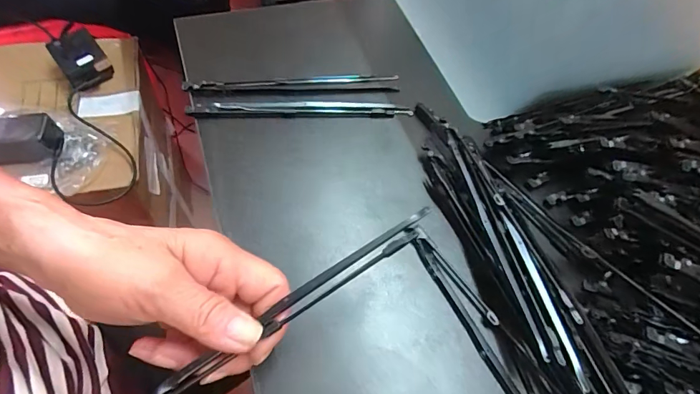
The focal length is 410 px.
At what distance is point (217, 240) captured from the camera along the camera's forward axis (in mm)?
207

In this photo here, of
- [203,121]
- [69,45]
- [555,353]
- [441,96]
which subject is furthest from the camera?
[69,45]

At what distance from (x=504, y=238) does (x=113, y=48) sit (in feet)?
2.484

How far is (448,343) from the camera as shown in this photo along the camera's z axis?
26.3cm

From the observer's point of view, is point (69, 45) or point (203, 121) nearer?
point (203, 121)

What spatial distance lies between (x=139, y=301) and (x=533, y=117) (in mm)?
318

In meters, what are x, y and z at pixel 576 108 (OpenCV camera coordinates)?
(0.182, -0.071, 0.343)

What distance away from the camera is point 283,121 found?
34.7 centimetres

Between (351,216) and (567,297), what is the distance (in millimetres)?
181

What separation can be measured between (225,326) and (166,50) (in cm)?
90.2

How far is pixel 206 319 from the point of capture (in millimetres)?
191

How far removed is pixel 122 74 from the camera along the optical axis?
2.386 ft

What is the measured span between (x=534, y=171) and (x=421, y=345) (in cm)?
17.2

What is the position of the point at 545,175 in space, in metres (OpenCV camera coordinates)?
(0.157, -0.017, 0.339)

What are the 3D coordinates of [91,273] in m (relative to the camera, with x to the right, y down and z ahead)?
(-0.120, 0.036, 0.180)

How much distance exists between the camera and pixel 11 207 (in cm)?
19.8

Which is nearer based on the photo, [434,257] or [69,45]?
[434,257]

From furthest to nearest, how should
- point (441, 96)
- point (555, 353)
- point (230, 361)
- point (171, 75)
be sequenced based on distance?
point (171, 75) → point (441, 96) → point (555, 353) → point (230, 361)

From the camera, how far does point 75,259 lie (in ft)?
0.601

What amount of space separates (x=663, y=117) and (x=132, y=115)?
69.4 centimetres

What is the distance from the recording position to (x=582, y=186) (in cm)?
33.1

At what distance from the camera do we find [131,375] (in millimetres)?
368

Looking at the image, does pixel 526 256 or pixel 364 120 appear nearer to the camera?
pixel 526 256
